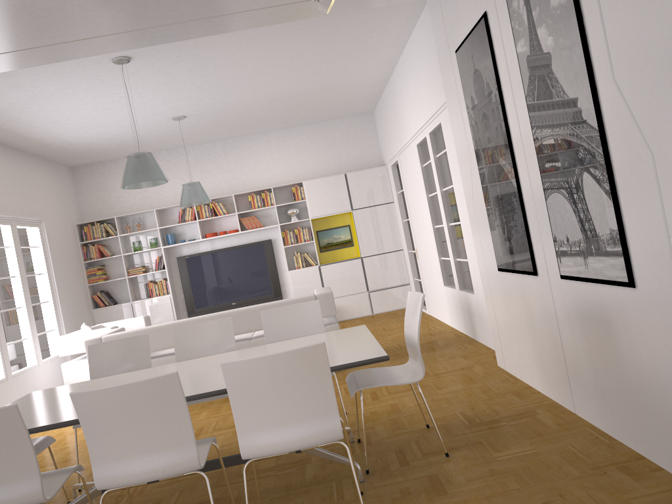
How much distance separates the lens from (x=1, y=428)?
2523 millimetres

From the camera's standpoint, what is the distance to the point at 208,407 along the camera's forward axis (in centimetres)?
567

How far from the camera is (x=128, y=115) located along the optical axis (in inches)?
300

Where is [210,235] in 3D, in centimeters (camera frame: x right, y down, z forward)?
(-214, -8, 990)

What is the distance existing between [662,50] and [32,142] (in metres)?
7.97

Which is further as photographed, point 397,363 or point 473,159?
point 397,363

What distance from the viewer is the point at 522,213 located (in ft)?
12.7

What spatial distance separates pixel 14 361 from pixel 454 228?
556 centimetres

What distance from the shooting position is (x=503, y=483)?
115 inches

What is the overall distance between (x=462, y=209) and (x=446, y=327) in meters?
2.11

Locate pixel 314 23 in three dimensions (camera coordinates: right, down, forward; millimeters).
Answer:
(-217, -2126, 5731)

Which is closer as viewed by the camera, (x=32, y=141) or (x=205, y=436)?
(x=205, y=436)

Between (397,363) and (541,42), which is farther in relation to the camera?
(397,363)

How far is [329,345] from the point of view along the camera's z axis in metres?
3.64

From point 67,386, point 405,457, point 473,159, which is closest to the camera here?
point 405,457

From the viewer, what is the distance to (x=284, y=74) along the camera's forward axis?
7177mm

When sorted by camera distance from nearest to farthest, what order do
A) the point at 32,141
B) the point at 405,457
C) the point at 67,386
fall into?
the point at 405,457 → the point at 67,386 → the point at 32,141

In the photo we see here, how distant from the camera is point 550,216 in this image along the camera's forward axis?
3417 mm

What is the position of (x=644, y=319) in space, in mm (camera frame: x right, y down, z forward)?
(1417, 365, 2670)

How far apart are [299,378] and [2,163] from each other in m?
6.84

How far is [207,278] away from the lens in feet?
33.0

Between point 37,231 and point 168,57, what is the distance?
4022mm

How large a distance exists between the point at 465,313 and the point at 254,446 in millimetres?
4395
